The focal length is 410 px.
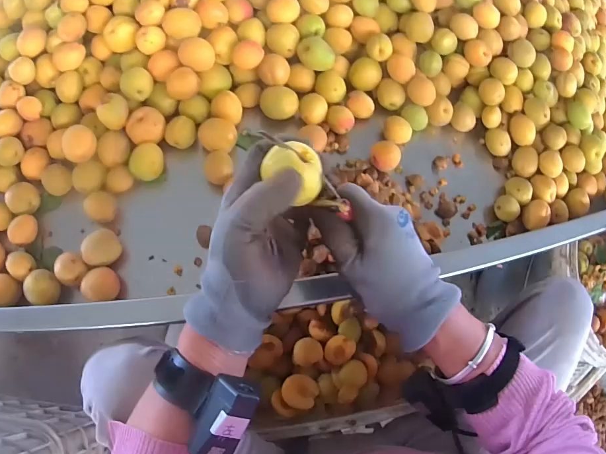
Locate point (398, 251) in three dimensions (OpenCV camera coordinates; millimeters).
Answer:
(73, 19, 304)

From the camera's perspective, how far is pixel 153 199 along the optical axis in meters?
0.458

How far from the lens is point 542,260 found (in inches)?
25.48

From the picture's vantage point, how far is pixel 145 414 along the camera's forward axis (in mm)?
285

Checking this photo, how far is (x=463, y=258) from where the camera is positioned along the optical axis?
0.445 meters

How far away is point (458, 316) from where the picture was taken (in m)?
0.310

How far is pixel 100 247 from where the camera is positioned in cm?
39.6

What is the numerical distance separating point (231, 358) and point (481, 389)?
0.222 meters

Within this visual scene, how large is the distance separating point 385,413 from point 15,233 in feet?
1.845

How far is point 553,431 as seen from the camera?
0.274 m

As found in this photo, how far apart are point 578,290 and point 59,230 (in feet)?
2.158

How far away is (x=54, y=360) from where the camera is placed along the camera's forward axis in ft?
2.506

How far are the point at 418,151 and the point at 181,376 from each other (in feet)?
1.390

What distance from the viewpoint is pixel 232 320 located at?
0.285m

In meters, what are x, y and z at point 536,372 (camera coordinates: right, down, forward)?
(0.221, 0.131, 0.310)

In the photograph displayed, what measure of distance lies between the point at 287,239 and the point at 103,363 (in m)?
0.207

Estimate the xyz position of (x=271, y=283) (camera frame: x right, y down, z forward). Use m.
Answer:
(-0.022, 0.040, 0.291)

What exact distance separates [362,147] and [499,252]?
22.3 cm
